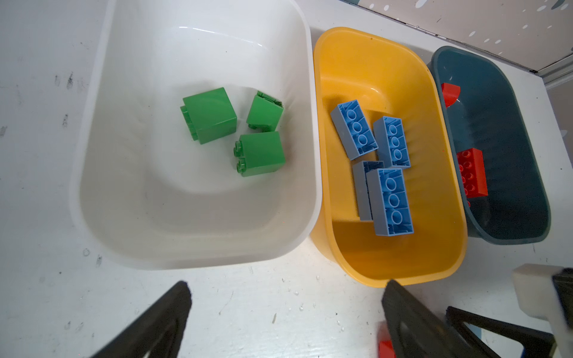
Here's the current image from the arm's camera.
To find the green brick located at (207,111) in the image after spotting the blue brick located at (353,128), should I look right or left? Left
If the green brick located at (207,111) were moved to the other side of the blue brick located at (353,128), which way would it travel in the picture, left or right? Right
